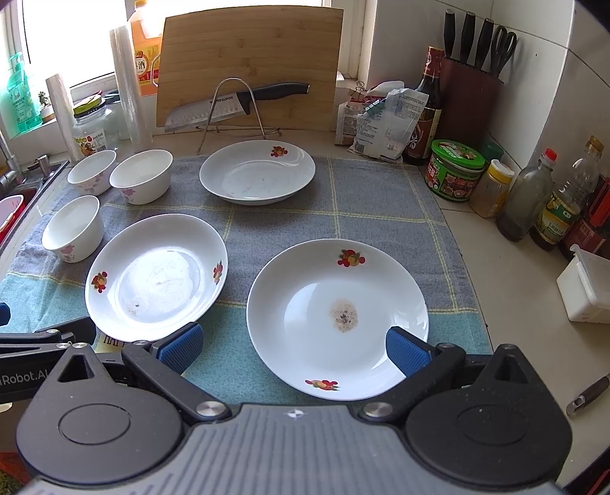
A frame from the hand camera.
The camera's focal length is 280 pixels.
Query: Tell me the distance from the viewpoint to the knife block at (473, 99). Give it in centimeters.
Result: 38.3 cm.
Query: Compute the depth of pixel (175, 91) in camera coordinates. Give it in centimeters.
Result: 44.5 cm.
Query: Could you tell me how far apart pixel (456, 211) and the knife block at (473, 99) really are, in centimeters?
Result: 22.2 cm.
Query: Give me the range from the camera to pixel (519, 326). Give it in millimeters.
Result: 284 mm.
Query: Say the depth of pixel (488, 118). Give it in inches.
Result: 16.1 in.
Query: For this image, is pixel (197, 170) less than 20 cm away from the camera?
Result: No.
